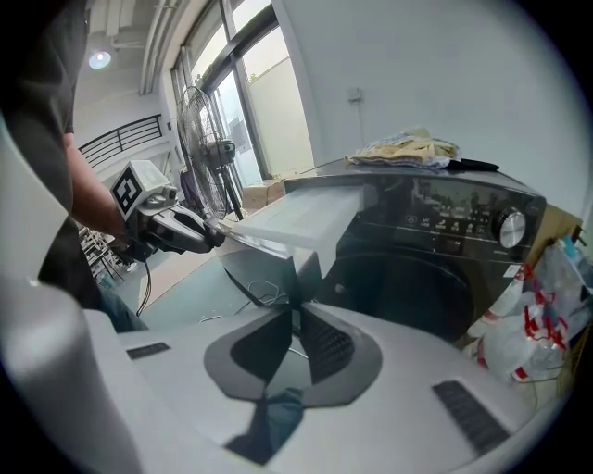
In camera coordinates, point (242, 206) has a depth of 165.1 cm.
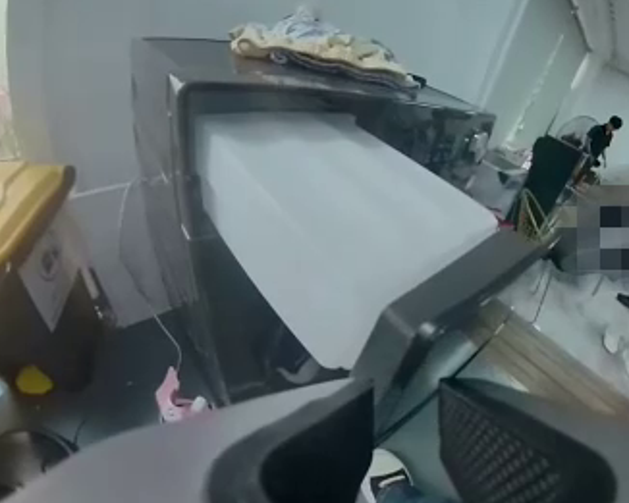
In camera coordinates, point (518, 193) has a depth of 163.7 cm.
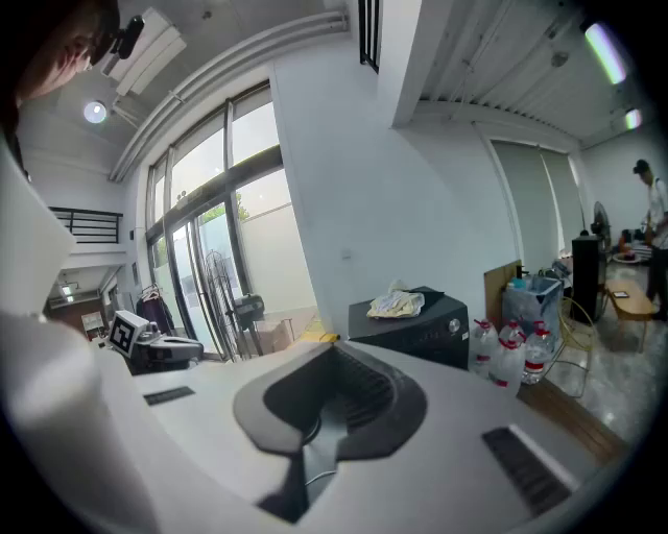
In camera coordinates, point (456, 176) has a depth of 122.5 cm.
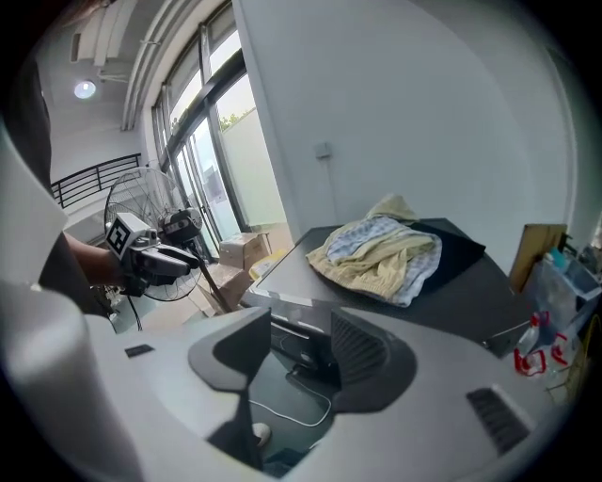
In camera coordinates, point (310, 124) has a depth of 70.8 cm.
